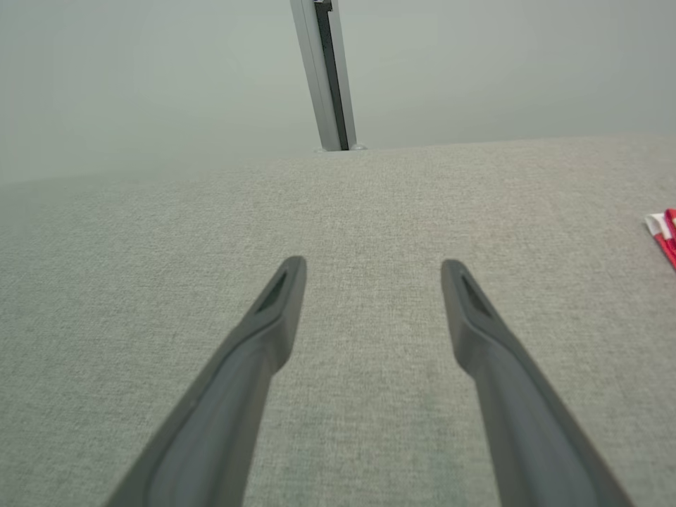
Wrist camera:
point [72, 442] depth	162 mm
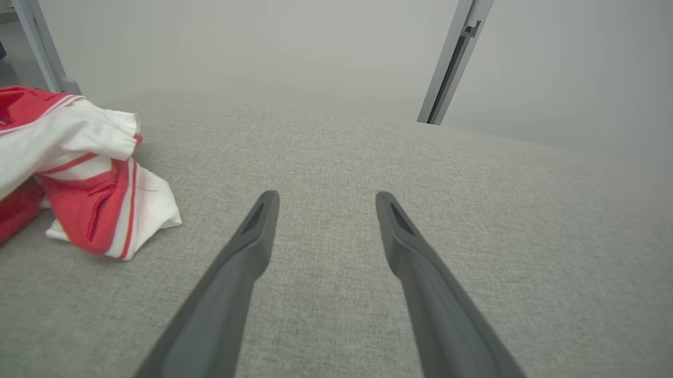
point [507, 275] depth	181 mm
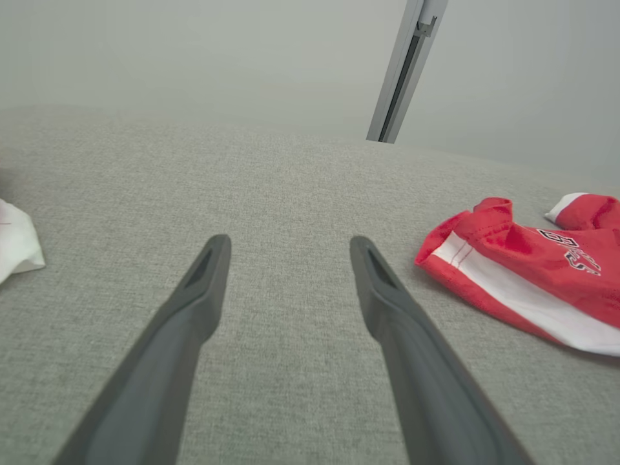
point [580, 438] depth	152 mm
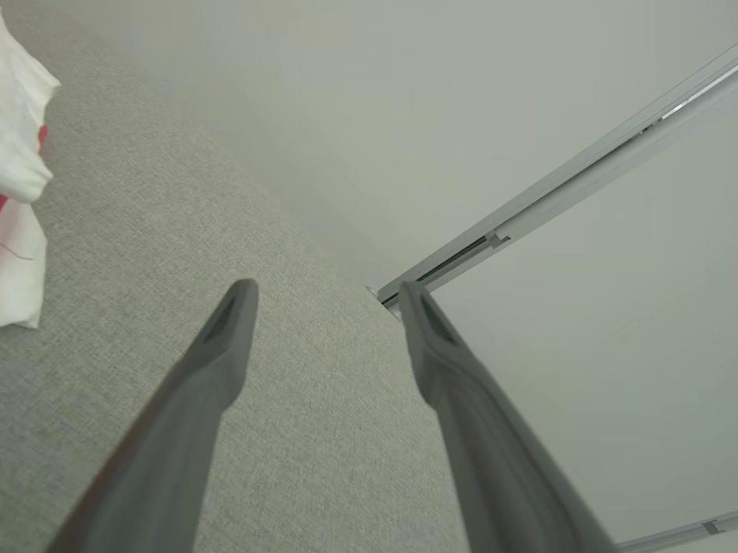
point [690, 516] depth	1001 mm
